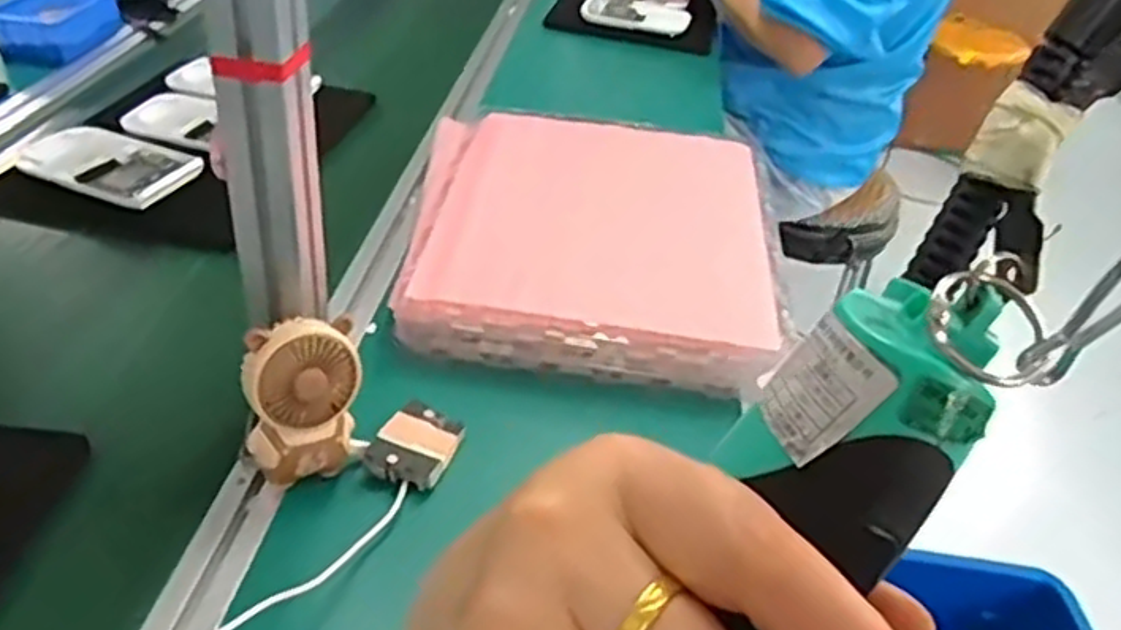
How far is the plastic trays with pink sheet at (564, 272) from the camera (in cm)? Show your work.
Edges: (395, 284), (788, 337)
Physical size ≈ 35.0 cm
Size in the image = √((788 - 395)² + (337 - 284)²) = 397 px
Focal length ≈ 880 px
Distance from the camera = focal length × physical size / size in the image = 880 × 35.0 / 397 = 77.6 cm
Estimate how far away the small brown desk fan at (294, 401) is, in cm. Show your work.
Edges: (291, 318), (290, 486)
Physical size ≈ 10.5 cm
Size in the image = √((291 - 290)² + (486 - 318)²) = 168 px
Distance from the camera = focal length × physical size / size in the image = 880 × 10.5 / 168 = 55.0 cm
